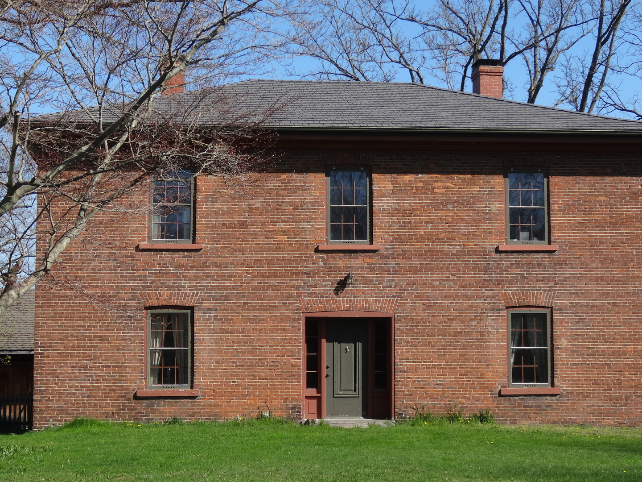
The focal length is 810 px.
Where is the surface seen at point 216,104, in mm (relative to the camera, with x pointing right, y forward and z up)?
(-1725, 13581, 2268)

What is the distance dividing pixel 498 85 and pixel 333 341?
306 inches

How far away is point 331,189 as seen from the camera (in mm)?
15997

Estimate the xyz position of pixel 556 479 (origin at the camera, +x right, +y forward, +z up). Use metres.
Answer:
(2.76, 9.44, -2.80)

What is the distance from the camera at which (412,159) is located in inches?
628

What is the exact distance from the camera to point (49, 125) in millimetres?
11293

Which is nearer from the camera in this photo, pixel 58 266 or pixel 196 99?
pixel 196 99

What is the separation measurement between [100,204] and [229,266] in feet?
17.6

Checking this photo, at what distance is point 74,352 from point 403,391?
20.5 feet

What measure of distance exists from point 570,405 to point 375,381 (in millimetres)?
3814

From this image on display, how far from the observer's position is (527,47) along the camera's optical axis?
30427 millimetres

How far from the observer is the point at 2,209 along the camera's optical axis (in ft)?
29.4

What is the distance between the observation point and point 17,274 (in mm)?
10136

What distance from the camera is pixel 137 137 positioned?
11.7m

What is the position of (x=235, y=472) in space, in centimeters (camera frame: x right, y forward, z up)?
(-106, 1015, -288)

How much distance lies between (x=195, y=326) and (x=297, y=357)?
2023mm

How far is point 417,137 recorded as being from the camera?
15.6 metres

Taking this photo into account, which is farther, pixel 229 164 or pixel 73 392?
pixel 73 392

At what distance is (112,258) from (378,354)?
5.48 meters

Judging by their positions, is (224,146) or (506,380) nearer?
(224,146)

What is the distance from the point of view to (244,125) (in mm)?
14434
